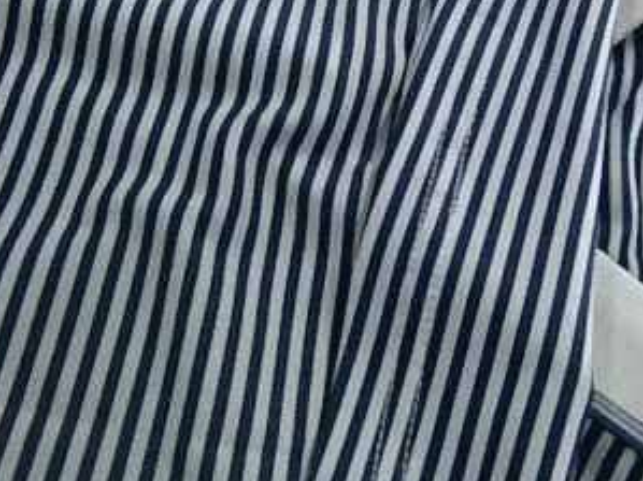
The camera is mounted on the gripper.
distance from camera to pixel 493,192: 253 mm.
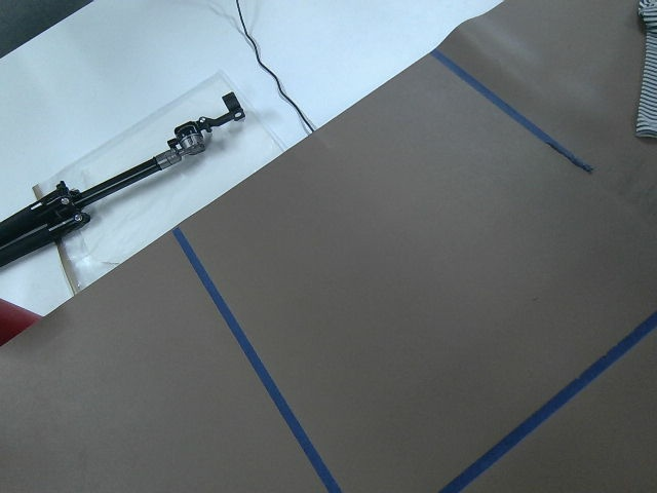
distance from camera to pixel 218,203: 588 mm.
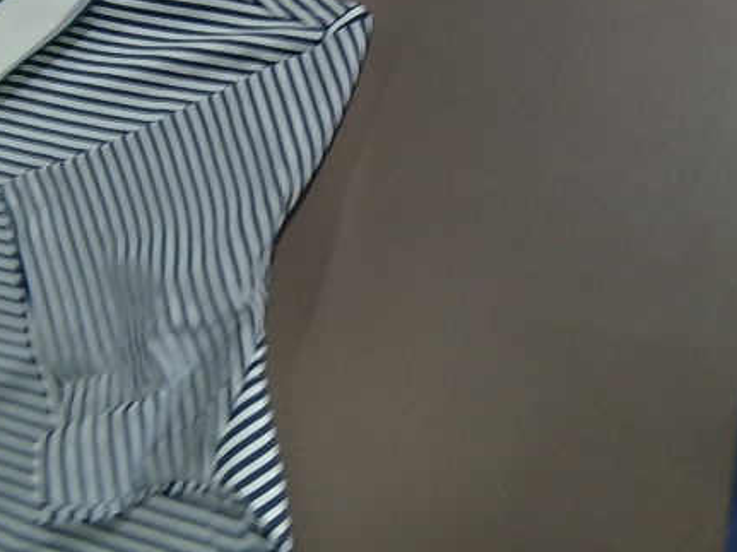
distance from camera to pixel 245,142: 343 mm.
